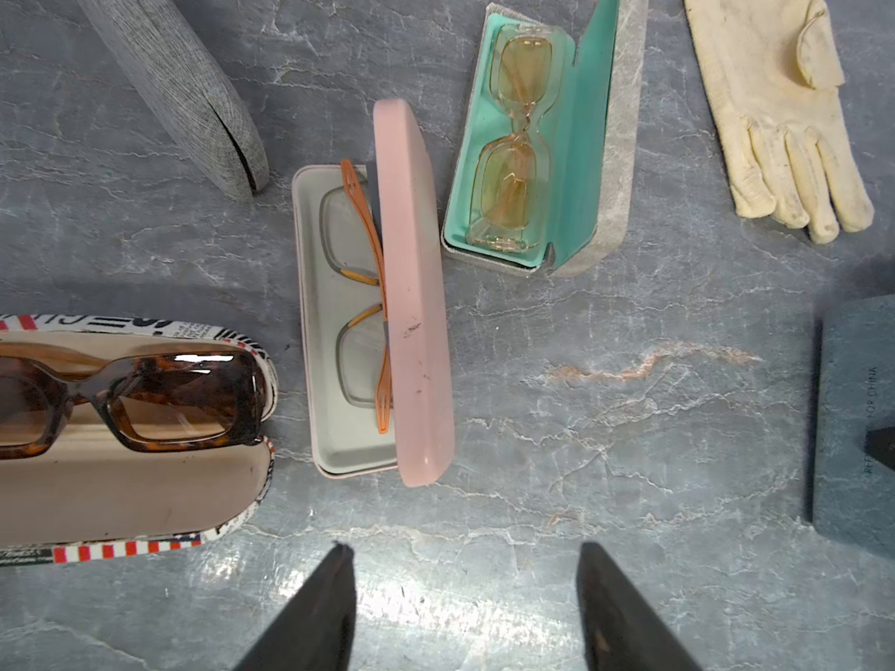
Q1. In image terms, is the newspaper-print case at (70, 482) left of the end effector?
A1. Yes.

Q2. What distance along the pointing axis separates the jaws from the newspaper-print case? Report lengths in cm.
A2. Approximately 7 cm.

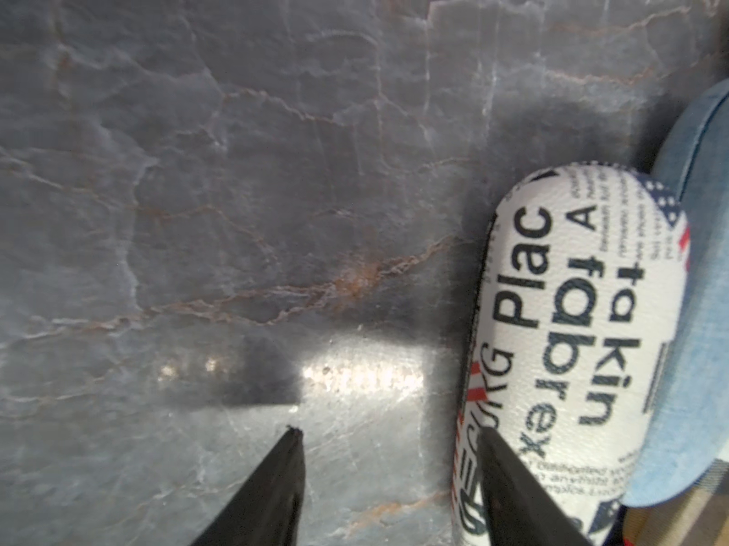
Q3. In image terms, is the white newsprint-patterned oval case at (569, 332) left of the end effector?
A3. No.

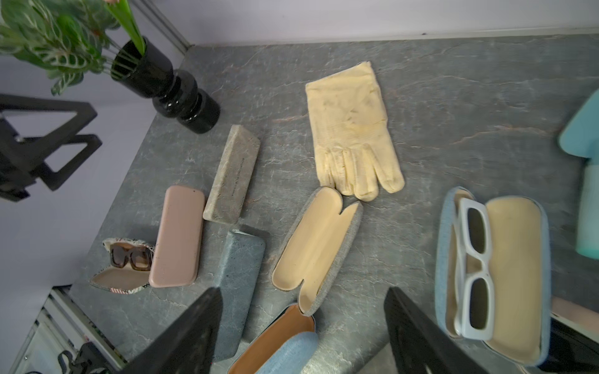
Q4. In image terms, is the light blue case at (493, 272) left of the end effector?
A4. No.

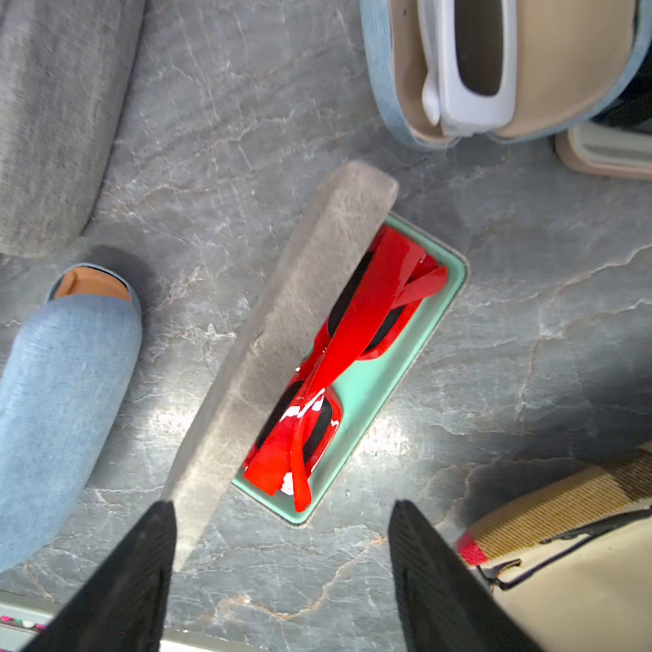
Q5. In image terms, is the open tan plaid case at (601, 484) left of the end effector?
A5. No.

